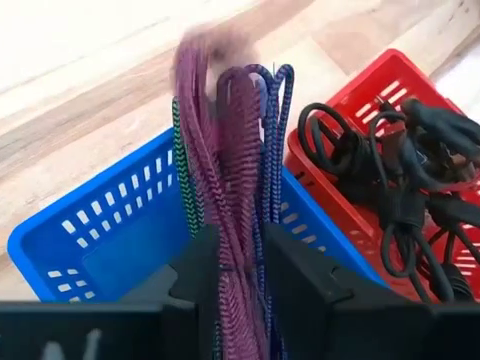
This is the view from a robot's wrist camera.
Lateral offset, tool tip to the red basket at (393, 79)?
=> right by 105 mm
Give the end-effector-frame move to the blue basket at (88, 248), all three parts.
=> left by 77 mm, then down by 35 mm, then forward by 51 mm
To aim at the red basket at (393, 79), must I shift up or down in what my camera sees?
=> up
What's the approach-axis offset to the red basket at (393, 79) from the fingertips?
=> roughly 123 mm
